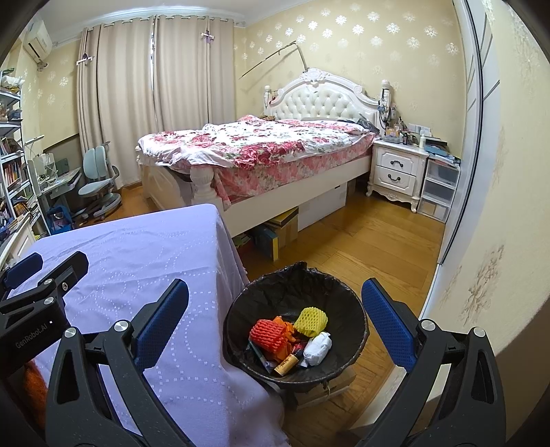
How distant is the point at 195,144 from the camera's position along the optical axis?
99.6 cm

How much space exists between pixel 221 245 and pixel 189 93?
308.7 cm

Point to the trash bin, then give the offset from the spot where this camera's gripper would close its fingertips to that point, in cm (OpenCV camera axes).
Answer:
(347, 299), offset (15.1, 12.7, 28.1)

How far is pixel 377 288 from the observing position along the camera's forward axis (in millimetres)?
94

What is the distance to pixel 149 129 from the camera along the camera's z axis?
2.36m

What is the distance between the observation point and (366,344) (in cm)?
72.8

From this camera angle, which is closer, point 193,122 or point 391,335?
point 391,335

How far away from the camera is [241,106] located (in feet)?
10.62

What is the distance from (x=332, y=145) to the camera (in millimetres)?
1284

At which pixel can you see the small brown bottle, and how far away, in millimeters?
(285, 364), 344 millimeters

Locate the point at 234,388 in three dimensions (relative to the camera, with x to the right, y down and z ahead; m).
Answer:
(-0.045, 0.178, 0.172)

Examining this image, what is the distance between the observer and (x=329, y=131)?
148.9 cm

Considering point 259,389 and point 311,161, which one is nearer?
point 259,389

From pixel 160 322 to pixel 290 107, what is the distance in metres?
3.02

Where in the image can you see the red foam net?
(268,335)

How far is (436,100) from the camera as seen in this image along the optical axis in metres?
1.38

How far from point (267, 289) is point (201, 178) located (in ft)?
1.61

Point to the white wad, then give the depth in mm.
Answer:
[318,347], 357 mm

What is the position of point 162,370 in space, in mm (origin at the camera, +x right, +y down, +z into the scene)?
(-124, 161, 164)

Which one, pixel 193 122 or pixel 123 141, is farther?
pixel 193 122

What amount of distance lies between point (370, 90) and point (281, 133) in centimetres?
142.9
